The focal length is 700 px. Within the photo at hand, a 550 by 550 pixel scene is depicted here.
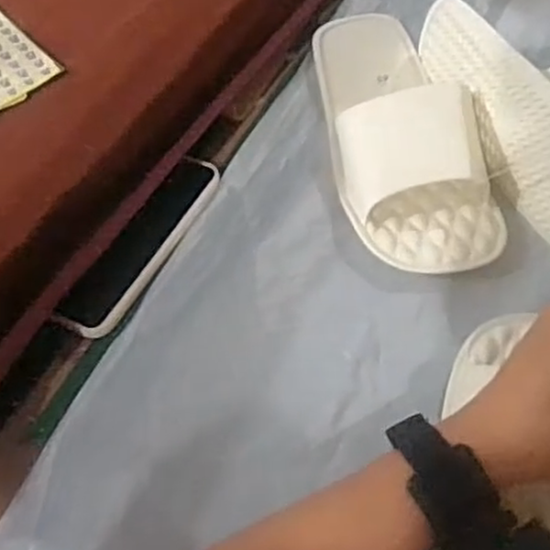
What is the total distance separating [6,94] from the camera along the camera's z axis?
47.4 centimetres

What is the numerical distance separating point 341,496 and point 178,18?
1.203 ft

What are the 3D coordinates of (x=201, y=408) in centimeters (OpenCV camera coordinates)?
(-4.7, 8.3, 46.1)

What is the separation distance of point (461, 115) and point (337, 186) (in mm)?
107

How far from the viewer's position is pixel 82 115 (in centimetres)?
47.2

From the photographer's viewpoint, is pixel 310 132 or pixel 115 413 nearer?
pixel 115 413

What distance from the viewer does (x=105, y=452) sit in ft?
1.487

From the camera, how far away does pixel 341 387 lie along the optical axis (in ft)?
1.527

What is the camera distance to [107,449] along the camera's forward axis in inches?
17.85

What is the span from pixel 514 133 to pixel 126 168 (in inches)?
11.04

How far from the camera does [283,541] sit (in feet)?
1.167

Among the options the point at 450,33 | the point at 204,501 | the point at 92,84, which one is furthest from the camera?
the point at 450,33

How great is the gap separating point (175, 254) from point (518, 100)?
0.271 m

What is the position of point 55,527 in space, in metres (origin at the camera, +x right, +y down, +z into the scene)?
(-0.132, 0.149, 0.444)

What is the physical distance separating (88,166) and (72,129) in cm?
3.1

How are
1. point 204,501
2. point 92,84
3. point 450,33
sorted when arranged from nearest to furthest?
point 204,501 → point 92,84 → point 450,33

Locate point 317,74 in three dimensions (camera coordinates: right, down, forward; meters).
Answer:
(0.038, -0.179, 0.603)

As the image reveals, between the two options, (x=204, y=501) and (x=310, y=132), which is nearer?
(x=204, y=501)

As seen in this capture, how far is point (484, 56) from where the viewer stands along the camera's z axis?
0.514m

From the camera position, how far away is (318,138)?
571 millimetres

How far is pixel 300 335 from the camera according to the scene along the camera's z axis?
483mm

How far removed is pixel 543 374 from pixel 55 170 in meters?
0.313

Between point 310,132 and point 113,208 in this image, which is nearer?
point 113,208
